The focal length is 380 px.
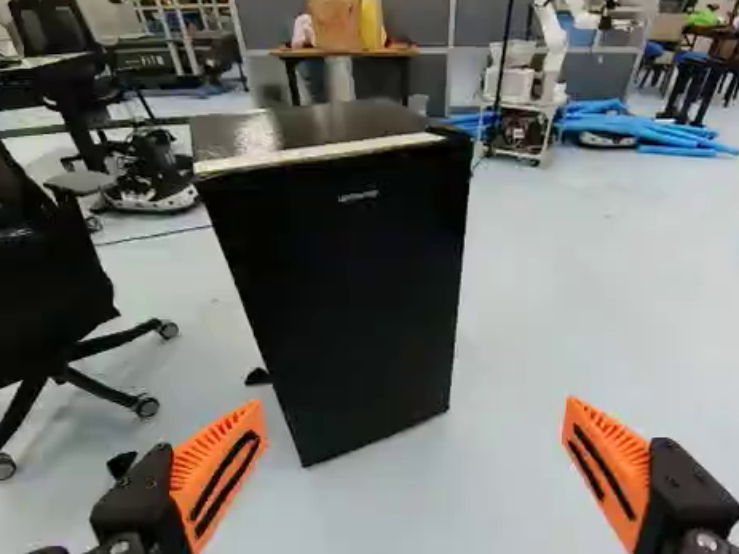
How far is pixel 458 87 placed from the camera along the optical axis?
334.7 centimetres

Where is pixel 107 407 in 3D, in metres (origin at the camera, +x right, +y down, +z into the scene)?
(-0.822, 0.418, 1.252)

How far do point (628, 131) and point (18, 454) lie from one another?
13.173ft

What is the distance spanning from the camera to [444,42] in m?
3.157

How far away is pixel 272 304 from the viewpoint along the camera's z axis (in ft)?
2.313

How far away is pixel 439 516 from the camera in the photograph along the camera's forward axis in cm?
85.1

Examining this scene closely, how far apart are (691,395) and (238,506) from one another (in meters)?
1.390

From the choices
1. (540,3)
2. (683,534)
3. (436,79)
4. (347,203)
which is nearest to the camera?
(683,534)

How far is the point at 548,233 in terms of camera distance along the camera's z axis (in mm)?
1982

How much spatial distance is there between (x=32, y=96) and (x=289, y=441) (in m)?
2.134

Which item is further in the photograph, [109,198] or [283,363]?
[109,198]

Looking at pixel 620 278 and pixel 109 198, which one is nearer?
pixel 620 278

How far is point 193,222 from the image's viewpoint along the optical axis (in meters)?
2.368

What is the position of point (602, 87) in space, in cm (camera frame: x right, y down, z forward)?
(205.0, -166.5, 333.7)

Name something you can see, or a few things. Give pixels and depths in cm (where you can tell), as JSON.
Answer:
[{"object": "small black wedge", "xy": [122, 465]}, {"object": "wooden-topped table", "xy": [369, 53], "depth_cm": 276.2}, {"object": "fridge", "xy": [343, 269], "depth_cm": 71.9}]

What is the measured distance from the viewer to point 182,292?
5.796 feet

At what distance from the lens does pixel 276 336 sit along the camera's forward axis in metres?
0.743

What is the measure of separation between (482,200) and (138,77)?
4.941m
